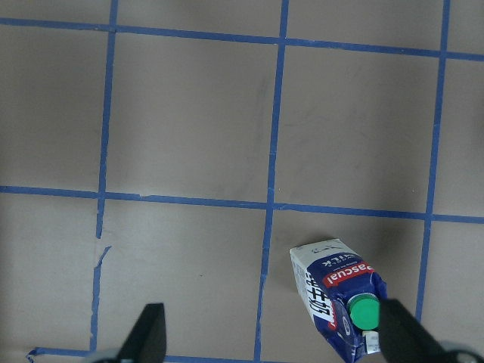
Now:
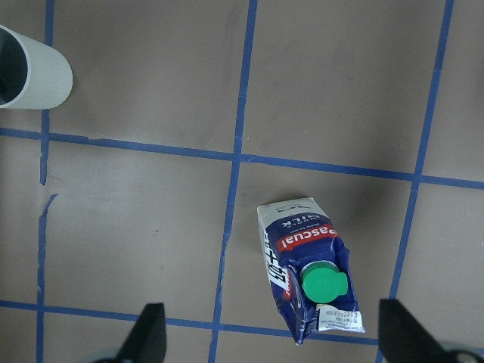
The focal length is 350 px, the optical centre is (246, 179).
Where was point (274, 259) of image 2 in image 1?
[318, 295]
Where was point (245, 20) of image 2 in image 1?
[273, 91]
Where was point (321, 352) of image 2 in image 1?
out of view
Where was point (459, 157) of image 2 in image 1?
[463, 197]
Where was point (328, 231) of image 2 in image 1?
[366, 267]
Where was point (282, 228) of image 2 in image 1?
[323, 267]
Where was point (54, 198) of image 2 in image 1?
[108, 250]
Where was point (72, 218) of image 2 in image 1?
[124, 267]
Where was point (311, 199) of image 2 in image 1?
[338, 240]
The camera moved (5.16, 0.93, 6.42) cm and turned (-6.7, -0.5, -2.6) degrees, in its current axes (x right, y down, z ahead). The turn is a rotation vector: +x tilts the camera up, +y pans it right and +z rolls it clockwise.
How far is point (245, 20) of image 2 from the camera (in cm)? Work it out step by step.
Match in image 1: (273, 91)
Lens distortion: small
Corrected for the turn = (273, 91) rotated by (6.7, 0.5, 2.6) degrees = (282, 47)
Disparity in x = 282 − 245 = 37 px
Pixels from centre = 282 − 246 = 36 px
Depth = (focal length × move right − pixels from centre × move ahead) / disparity = (350 × 5.16 − 36 × 6.42) / 37 = (1806 − 231.12) / 37 = 1574.88 / 37 = 42.6 cm
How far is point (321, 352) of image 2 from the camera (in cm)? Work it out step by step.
Match in image 1: out of view, so can't triangulate
Depth by eye ≈ 50.0 cm
